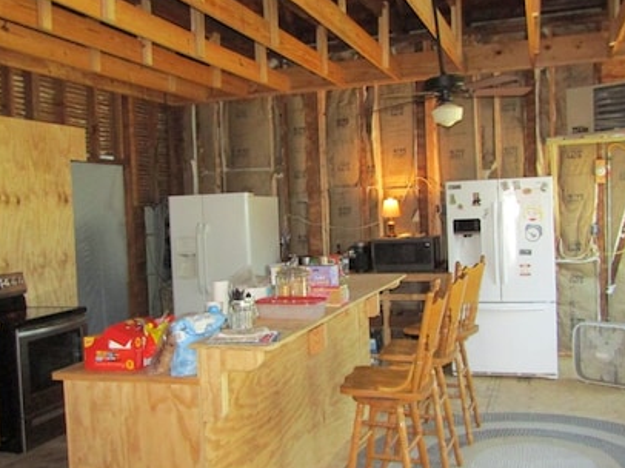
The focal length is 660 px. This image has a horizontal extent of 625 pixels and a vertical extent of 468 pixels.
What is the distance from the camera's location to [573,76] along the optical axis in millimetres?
5978

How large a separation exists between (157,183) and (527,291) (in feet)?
12.3

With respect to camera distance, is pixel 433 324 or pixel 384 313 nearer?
pixel 433 324

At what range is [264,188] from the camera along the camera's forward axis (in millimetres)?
6894

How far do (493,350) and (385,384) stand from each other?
286 centimetres

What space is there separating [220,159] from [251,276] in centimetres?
215

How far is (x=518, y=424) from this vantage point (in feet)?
14.4

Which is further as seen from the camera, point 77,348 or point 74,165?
point 74,165

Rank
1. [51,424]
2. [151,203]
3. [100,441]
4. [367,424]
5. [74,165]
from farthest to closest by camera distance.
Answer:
[151,203]
[74,165]
[51,424]
[367,424]
[100,441]

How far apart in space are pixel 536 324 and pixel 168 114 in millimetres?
4199

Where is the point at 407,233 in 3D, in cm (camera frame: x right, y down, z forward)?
(92, -1, 645)

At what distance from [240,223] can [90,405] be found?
3.35 meters

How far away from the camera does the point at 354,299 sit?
3.45m

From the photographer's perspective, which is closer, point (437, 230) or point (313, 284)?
point (313, 284)

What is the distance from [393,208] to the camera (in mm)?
6275

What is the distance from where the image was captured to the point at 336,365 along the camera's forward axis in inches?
160

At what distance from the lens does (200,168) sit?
7.08 meters

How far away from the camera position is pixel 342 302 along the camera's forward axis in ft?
10.7

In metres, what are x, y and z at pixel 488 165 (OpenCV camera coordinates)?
(1.65, -0.64, 6.23)

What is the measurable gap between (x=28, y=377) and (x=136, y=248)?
2.44 meters

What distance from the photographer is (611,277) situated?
5.98 meters

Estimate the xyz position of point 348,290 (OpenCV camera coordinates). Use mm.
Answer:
(204, 318, 3752)

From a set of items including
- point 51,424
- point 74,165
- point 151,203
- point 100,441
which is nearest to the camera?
point 100,441
